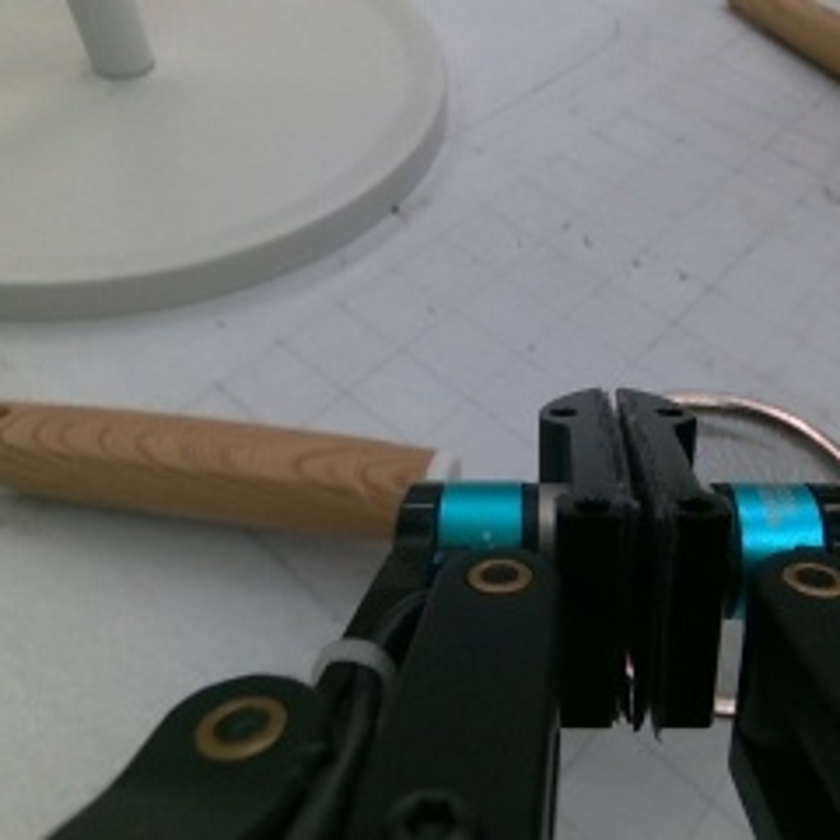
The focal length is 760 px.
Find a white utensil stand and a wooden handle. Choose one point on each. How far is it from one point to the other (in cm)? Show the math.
White utensil stand: at (47, 173), depth ≈ 21.1 cm
Wooden handle: at (194, 467), depth ≈ 14.7 cm
Gap across the image ≈ 10.6 cm
Depth gap = 21.1 - 14.7 = 6.4 cm
Distance = √(gap across the image² + depth gap²) = √(10.6² + 6.4²) = 12.4 cm
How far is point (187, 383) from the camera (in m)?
0.185
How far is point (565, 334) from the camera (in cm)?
20.6
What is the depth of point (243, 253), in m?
0.199
